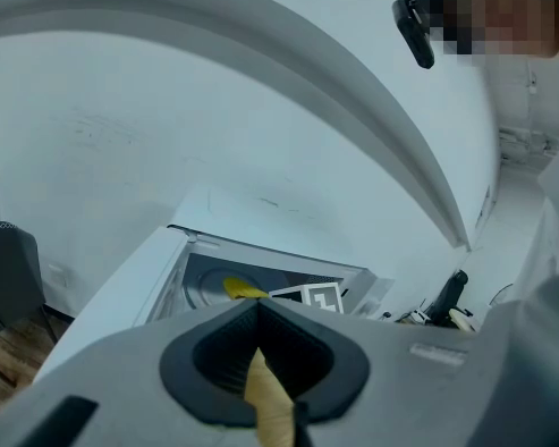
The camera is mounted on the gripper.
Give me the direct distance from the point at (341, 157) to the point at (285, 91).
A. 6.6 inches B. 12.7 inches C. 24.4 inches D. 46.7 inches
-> B.
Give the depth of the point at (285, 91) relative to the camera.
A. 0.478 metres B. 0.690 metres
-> A.
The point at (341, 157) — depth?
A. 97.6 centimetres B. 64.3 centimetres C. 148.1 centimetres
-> B.
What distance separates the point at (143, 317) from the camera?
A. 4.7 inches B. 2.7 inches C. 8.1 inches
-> B.
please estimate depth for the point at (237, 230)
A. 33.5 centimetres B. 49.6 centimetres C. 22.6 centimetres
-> C.
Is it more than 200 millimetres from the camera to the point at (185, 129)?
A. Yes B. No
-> A.
